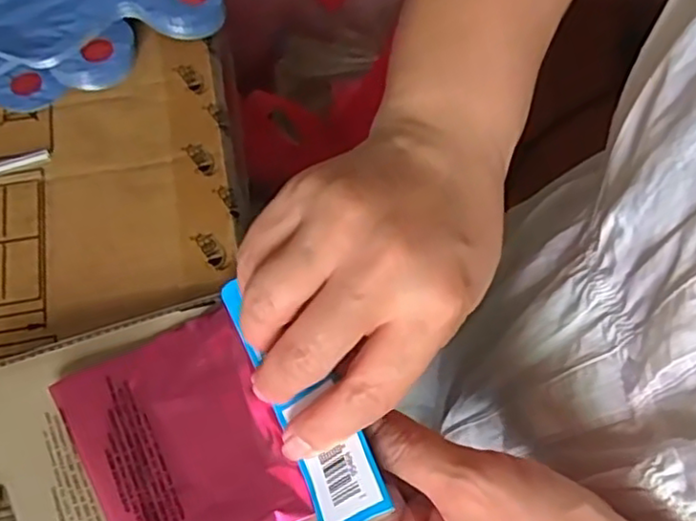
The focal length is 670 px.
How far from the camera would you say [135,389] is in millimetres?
256

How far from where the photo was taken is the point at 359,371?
222 millimetres

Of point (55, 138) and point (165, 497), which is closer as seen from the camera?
point (165, 497)

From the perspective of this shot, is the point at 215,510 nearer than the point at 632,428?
Yes

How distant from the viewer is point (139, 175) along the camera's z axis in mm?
331

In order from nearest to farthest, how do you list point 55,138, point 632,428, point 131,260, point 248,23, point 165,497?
point 165,497
point 632,428
point 131,260
point 55,138
point 248,23

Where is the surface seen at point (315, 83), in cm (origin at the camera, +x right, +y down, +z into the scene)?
(-3.3, -17.6, 72.4)

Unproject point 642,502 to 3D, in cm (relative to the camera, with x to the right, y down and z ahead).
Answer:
(11.6, 9.5, 24.9)

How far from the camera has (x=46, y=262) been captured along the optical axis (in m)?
0.303

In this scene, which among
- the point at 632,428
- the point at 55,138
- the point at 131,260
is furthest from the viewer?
the point at 55,138

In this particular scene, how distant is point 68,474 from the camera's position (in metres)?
0.236

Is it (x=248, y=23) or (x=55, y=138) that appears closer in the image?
(x=55, y=138)

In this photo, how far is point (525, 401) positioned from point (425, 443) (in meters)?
0.103

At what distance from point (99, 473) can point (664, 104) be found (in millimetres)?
238

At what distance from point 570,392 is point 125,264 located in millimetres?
207

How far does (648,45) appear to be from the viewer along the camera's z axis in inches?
10.84

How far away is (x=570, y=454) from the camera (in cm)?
28.7

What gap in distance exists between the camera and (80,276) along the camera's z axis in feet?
0.984

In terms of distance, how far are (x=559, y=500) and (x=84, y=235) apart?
0.762 ft

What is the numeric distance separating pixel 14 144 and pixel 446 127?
0.214 metres

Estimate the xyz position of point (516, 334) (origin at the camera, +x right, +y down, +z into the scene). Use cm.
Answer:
(8.3, 3.7, 32.3)

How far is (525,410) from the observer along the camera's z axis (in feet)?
1.038

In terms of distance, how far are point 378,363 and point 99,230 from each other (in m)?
0.161
